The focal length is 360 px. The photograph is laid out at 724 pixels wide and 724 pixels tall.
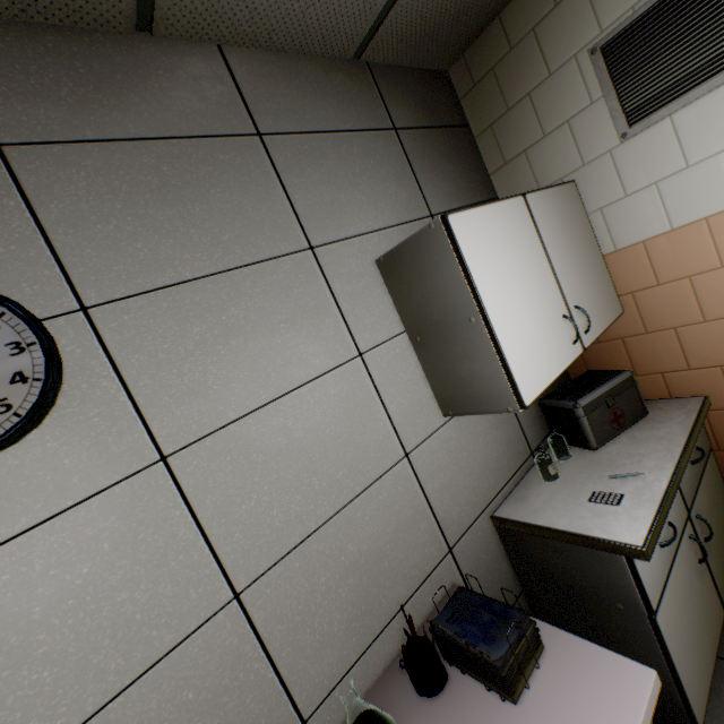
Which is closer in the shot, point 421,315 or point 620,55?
point 421,315

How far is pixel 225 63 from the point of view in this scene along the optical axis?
1.42m

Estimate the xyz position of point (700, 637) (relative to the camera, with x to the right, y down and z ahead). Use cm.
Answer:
(143, 117, 153)

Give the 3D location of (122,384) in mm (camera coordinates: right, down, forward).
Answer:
(-700, 65, 1059)

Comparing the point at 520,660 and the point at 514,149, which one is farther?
the point at 514,149

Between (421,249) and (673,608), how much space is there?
5.72ft

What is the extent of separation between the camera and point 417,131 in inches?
79.6

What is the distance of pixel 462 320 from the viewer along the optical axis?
4.70ft

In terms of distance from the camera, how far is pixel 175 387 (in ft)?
3.72

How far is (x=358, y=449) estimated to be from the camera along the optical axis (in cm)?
146

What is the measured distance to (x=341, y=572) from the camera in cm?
133

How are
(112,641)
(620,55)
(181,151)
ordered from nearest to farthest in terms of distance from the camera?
(112,641) → (181,151) → (620,55)

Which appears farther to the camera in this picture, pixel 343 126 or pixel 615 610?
pixel 343 126

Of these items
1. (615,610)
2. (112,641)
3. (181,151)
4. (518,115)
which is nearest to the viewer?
(112,641)

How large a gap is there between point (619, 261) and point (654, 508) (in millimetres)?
1324

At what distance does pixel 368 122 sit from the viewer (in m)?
1.81

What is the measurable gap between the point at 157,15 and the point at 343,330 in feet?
4.07

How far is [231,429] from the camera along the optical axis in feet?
3.95

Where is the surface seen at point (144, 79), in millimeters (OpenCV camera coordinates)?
(-746, -967, 1240)

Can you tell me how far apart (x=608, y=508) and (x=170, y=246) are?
6.39 feet

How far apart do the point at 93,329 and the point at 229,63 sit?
1181 millimetres

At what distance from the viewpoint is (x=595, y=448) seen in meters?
1.90

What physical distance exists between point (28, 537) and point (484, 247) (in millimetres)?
1659
